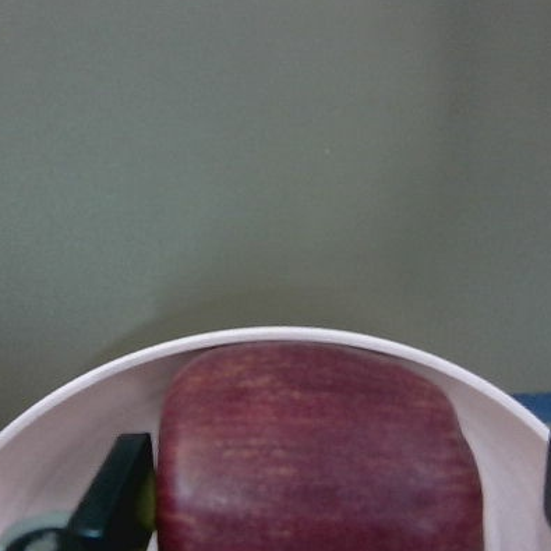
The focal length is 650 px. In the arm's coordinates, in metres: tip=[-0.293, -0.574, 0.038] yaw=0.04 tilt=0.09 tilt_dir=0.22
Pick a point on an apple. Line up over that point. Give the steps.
Apple: pixel (317, 491)
Where the gripper would land: (348, 451)
Gap right in the picture: about -0.011 m
Gap up in the picture: about 0.008 m, ignoring height (the point only appears below the landing spot because of the viewpoint)
Picture right, in the arm's axes = (cos(yaw), sin(yaw)) = (cos(0.04), sin(0.04)) = (0.999, 0.040)
Picture up, in the arm's axes = (-sin(yaw), cos(yaw)) = (-0.040, 0.999)
Move = gap right * picture right + gap up * picture up = -0.011 * (0.999, 0.040) + 0.008 * (-0.040, 0.999) = (-0.011, 0.008) m
Goal = tip + move = (-0.293, -0.574) + (-0.011, 0.008) = (-0.304, -0.566) m
Distance to move = sqrt((-0.011)^2 + 0.008^2) = 0.014 m
Lined up before the move (within 0.02 m)? 0.014 < 0.02, so yes
